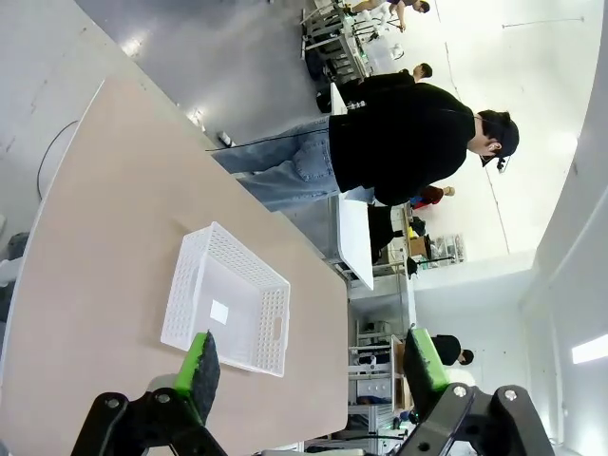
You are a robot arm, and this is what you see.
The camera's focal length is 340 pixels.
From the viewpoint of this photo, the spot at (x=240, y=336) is 0.68 meters away.
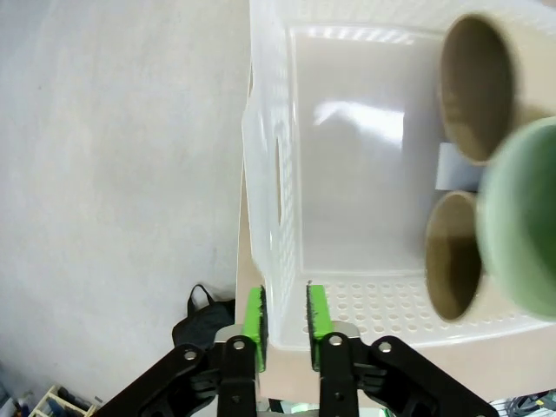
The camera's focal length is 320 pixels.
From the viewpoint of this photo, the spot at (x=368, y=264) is 0.25 meters away.
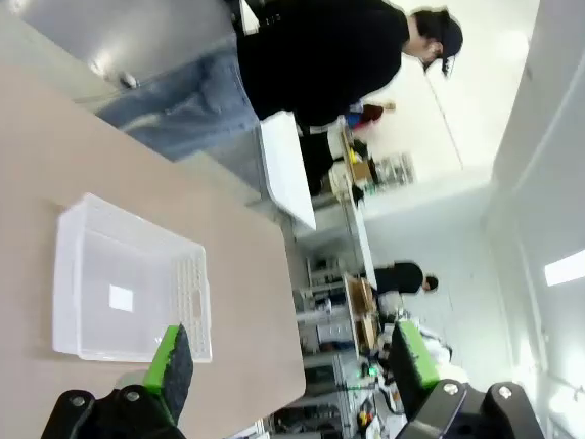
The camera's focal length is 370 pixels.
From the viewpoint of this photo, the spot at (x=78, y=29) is 1.57 meters away.
